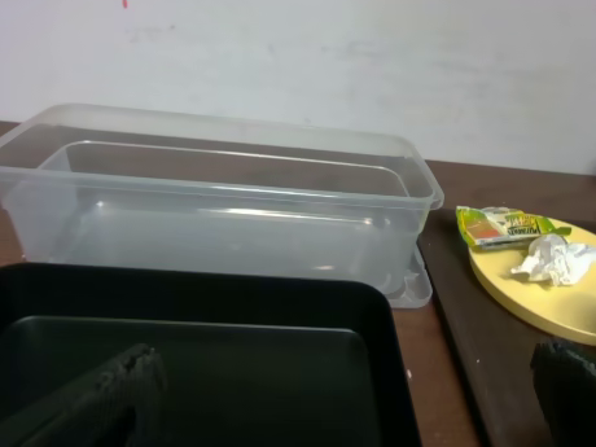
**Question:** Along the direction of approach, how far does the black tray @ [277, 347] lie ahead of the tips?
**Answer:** 15.8 cm

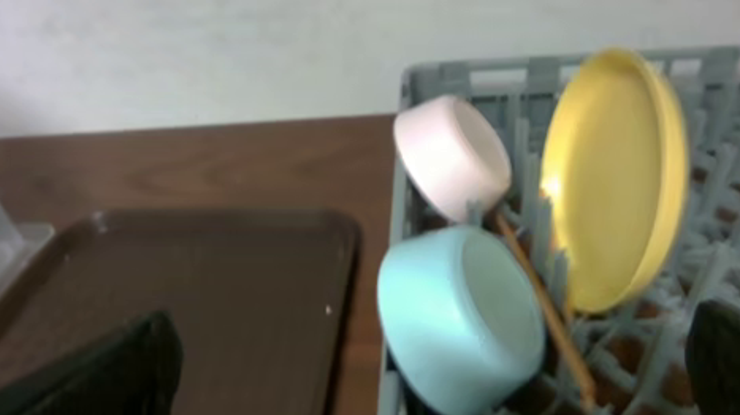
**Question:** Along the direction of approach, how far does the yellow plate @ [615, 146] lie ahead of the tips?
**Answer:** 28.1 cm

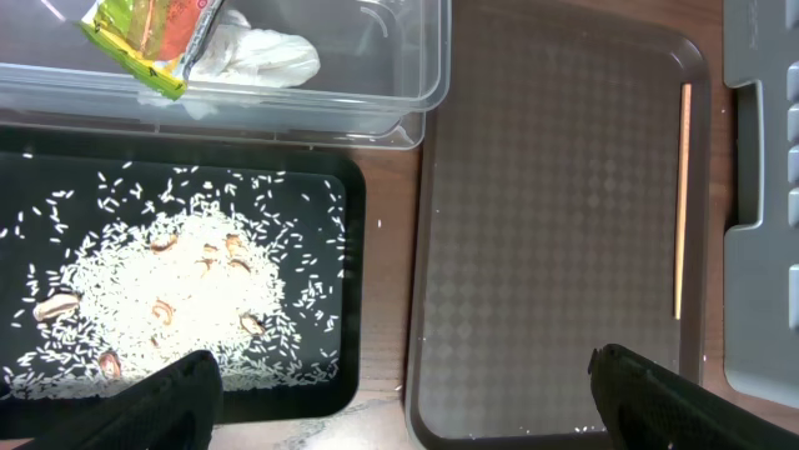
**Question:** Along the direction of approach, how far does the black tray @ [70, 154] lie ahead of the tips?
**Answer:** 20.5 cm

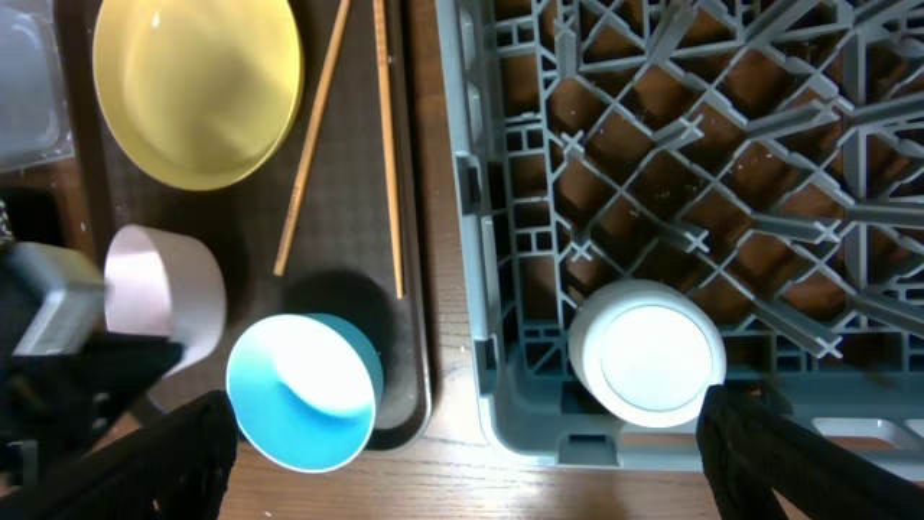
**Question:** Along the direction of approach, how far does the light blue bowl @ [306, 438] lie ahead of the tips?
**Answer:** 19.6 cm

